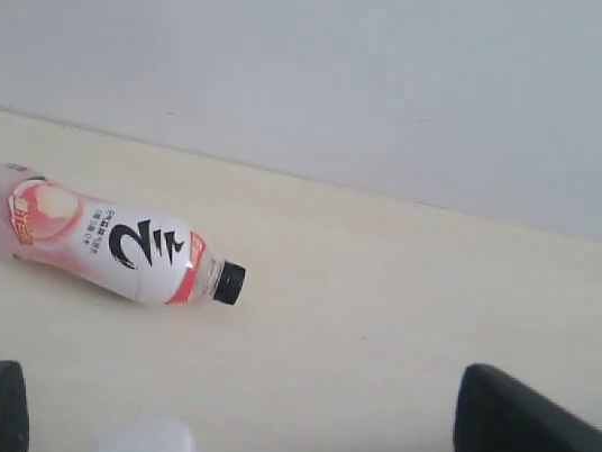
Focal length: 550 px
Query: To get the pink-white bottle @ column 14, row 213 closer to the gripper, should someone slide it left or right in the camera image?
Result: right
Query: If the arm swaps the places of the black cap @ column 231, row 280 and the pink-white bottle @ column 14, row 213, which way does the pink-white bottle @ column 14, row 213 travel in the image, left or right?
Result: right
